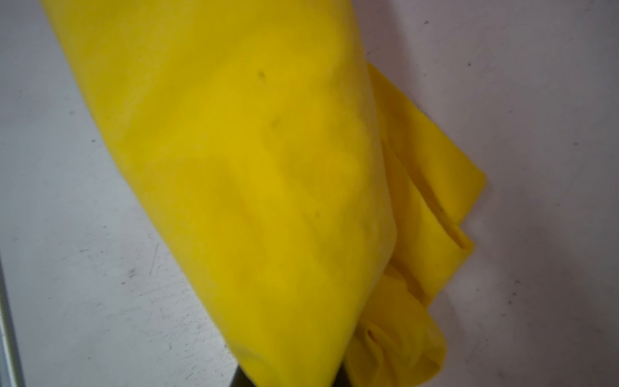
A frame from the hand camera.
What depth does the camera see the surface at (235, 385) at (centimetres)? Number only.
6.1

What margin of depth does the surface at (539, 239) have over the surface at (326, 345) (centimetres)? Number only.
7.0

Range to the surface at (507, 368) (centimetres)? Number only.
13.4

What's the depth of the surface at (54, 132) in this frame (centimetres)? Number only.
16.3

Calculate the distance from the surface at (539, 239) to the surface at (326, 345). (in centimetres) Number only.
14.4

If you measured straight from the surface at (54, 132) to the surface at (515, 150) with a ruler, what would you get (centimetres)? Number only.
31.3

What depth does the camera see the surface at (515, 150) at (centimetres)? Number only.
14.3

